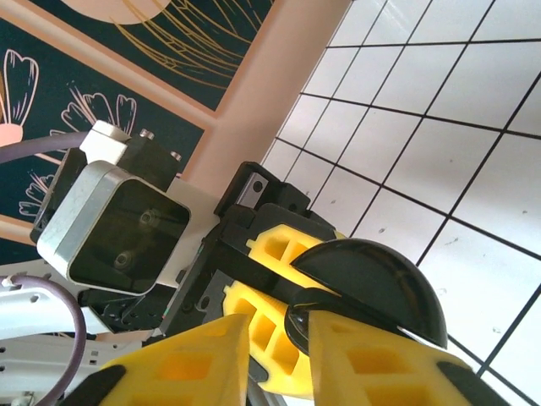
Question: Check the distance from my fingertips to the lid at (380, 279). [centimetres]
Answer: 3.1 centimetres

